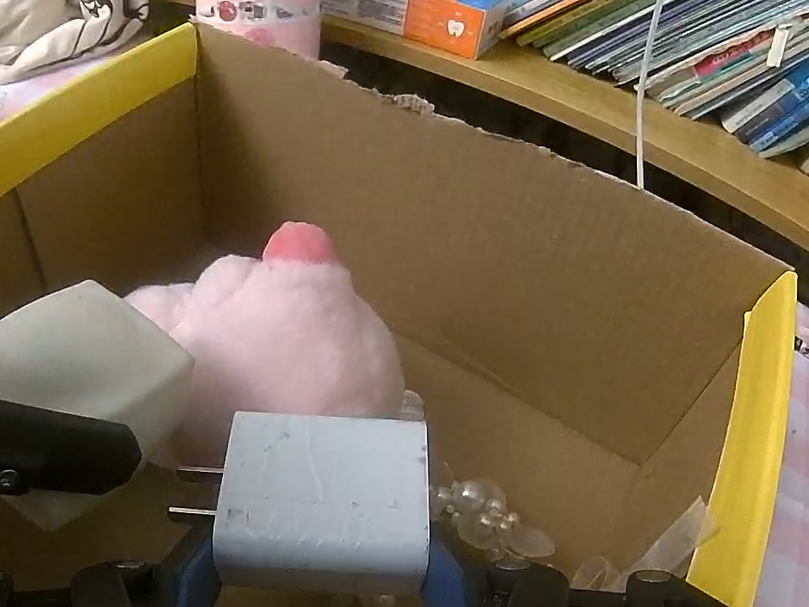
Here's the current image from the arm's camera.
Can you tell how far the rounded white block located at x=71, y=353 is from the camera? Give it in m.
0.145
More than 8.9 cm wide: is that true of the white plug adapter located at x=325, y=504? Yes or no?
no
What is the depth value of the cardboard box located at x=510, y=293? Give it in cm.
22.2
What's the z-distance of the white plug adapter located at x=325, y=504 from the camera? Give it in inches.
5.4
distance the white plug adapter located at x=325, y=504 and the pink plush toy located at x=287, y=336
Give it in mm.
59
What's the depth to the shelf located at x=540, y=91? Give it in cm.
37.3
